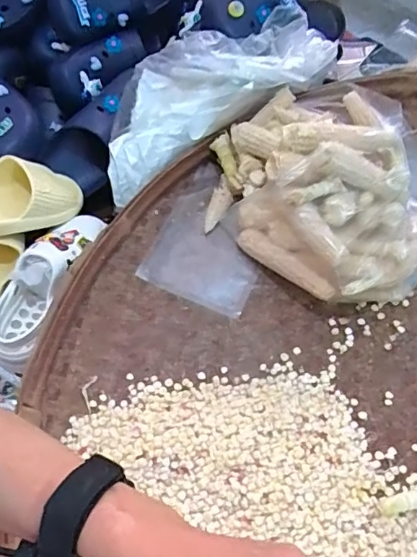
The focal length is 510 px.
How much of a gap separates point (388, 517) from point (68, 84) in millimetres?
766

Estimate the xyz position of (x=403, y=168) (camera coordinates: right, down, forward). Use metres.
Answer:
(0.254, -0.142, 0.692)

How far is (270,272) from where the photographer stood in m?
0.740

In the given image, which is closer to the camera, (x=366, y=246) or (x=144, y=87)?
(x=366, y=246)

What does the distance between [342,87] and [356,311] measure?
347 mm

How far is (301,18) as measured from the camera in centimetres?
83.5

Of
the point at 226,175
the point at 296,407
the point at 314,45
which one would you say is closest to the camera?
the point at 296,407

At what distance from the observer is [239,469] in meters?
0.582

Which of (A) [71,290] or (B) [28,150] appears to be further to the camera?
(B) [28,150]

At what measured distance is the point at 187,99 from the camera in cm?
77.8

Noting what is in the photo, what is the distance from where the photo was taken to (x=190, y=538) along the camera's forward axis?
0.864 feet

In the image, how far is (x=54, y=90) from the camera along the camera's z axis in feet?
2.774

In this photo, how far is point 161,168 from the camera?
780mm

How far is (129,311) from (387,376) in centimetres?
35.8

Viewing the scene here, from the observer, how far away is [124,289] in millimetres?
724

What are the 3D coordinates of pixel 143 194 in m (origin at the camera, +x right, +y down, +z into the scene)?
(-0.094, -0.120, 0.757)

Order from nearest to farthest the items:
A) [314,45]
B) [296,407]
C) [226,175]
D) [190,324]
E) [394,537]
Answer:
[394,537], [296,407], [190,324], [226,175], [314,45]

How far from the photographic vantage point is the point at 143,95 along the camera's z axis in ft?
2.533

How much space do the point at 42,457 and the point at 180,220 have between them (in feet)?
1.781

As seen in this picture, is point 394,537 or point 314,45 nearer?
point 394,537

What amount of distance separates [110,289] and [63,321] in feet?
0.309

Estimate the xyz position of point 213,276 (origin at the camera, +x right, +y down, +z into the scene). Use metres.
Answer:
(0.007, -0.002, 0.738)

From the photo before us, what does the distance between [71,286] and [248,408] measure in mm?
276
